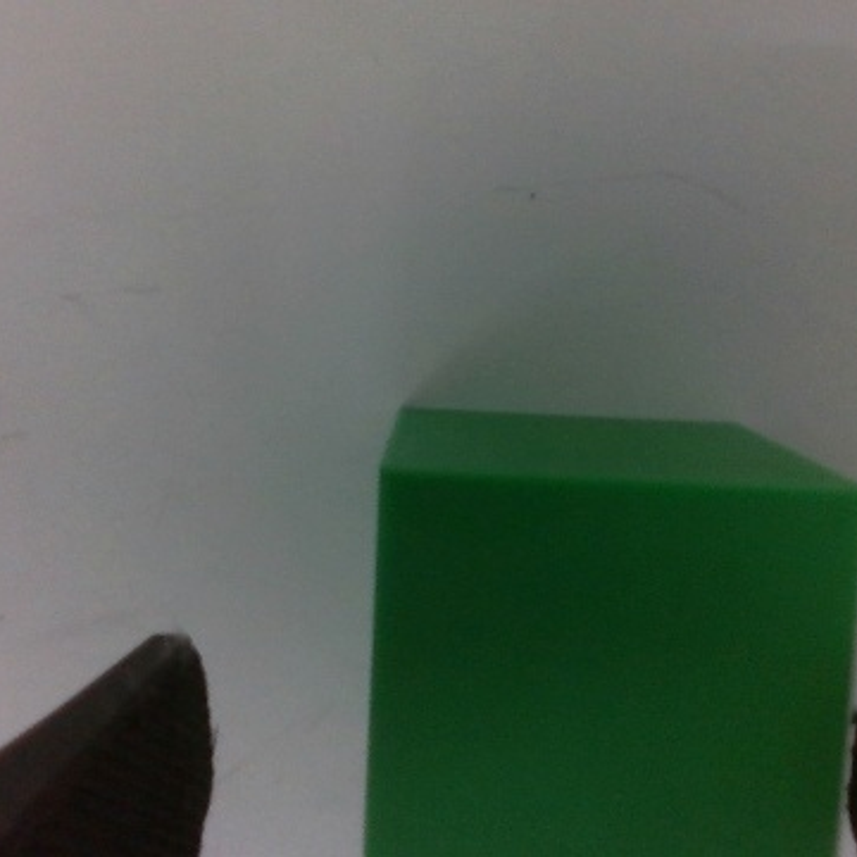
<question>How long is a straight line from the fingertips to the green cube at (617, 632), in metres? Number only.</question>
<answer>0.014</answer>
